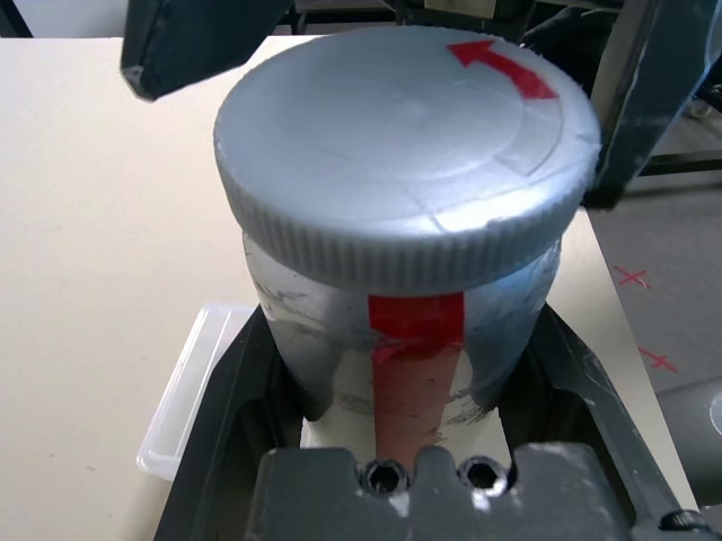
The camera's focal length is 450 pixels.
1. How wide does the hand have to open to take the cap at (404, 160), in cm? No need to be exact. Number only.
5
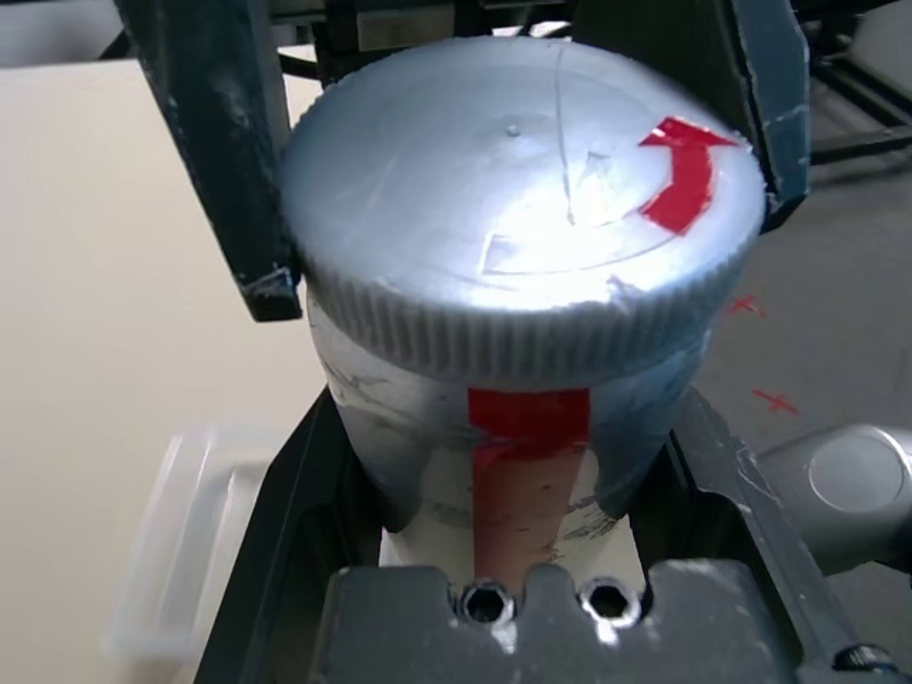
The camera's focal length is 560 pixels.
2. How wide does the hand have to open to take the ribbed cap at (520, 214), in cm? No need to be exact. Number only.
5
